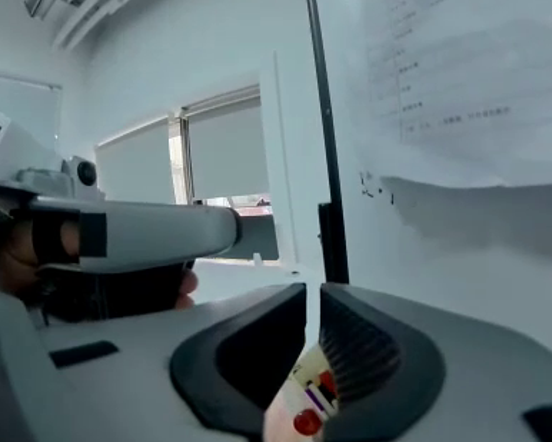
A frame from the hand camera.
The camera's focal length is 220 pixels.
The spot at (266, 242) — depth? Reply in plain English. I'd estimate 1132 mm.
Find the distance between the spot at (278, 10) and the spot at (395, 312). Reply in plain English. I get 1480 mm.
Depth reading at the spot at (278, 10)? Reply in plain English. Its depth is about 893 mm.
